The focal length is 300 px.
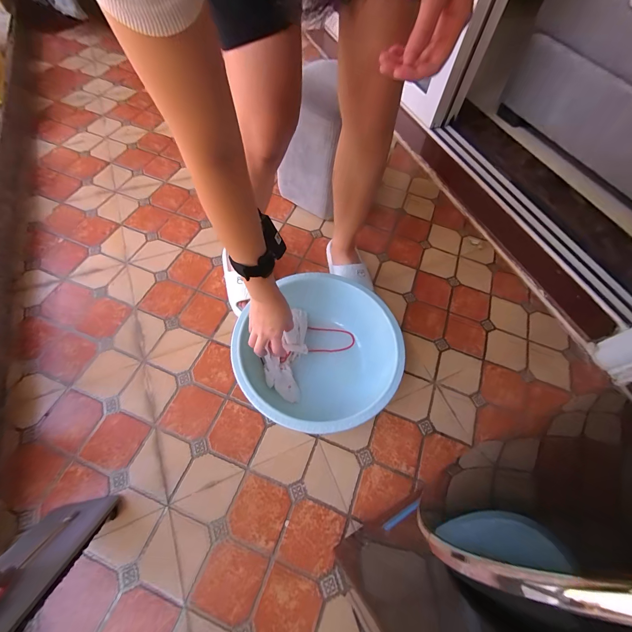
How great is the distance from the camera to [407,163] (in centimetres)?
106.8

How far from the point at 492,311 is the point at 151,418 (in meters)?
0.842

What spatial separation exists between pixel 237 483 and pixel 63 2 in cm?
204.0

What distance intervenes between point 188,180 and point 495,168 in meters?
1.081

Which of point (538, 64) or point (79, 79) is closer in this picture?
point (538, 64)

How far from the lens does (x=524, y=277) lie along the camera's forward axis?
82.0cm

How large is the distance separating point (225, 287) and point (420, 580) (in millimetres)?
746

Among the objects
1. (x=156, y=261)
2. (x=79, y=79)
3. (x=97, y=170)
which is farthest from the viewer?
(x=79, y=79)

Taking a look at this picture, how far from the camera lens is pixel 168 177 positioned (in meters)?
0.967

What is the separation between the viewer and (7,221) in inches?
31.99

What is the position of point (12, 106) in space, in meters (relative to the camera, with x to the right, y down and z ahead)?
(-1.134, -0.784, 1.109)

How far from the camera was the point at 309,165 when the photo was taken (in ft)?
2.538

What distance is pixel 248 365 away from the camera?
57.9 centimetres

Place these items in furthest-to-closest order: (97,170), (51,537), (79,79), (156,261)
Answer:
(79,79)
(97,170)
(156,261)
(51,537)

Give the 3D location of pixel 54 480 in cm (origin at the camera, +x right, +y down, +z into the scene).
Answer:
(-48.9, 30.6, 55.4)

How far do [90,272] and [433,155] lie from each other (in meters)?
1.220

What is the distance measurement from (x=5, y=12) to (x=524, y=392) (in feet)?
8.130

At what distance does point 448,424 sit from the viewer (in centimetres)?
63.3

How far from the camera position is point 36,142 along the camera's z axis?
102.8 cm

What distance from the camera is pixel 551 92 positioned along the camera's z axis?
1.011 m

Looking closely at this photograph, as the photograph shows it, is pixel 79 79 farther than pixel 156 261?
Yes

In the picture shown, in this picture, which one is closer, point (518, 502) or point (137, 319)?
point (518, 502)

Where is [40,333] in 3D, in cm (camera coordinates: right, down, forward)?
(-63.5, 4.1, 68.4)
